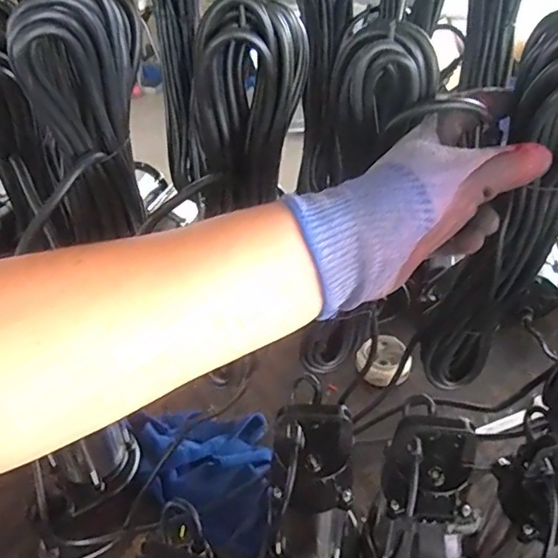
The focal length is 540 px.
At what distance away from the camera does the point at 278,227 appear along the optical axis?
27.2 centimetres

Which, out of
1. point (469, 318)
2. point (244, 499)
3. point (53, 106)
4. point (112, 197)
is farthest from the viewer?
point (244, 499)

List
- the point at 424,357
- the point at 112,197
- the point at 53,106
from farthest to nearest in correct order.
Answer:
the point at 424,357, the point at 112,197, the point at 53,106

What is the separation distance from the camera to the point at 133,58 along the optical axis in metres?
0.374

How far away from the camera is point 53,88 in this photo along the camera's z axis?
1.113 feet

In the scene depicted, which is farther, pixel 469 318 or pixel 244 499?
pixel 244 499

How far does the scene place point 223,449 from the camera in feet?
2.764

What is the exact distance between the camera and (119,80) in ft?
1.189

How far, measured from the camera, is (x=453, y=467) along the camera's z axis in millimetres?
566

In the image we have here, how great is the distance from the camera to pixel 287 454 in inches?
22.61

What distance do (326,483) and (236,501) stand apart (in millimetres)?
213

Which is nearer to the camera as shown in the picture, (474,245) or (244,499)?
(474,245)

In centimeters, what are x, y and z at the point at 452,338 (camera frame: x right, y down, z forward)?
(16.1, 5.5, 50.2)

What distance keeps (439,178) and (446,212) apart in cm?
1.9

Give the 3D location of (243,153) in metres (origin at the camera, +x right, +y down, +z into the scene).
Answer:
(-0.026, -0.091, 0.393)

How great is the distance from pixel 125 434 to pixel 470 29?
71.2 cm

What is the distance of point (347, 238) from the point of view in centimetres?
27.2

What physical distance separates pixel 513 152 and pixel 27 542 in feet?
2.563

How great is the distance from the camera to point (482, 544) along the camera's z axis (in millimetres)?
663

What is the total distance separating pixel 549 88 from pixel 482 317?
0.219 meters

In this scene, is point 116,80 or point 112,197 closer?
point 116,80

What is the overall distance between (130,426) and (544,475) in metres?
0.561

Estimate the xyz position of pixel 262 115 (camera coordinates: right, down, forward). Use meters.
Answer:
(-0.011, -0.115, 0.379)
